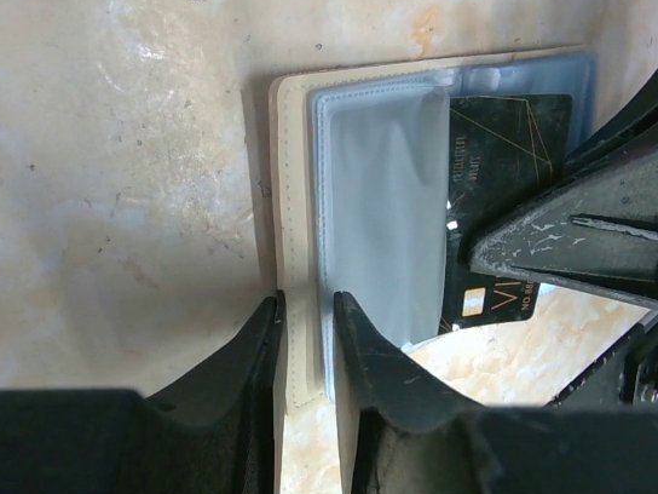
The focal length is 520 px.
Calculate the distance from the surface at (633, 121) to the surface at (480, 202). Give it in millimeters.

59 mm

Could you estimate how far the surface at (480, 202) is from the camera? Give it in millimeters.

180 mm

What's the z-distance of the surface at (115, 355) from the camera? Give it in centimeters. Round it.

13 cm

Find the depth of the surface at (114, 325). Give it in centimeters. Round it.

12 cm

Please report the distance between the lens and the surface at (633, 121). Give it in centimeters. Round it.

18 cm

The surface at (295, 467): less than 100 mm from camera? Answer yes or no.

no

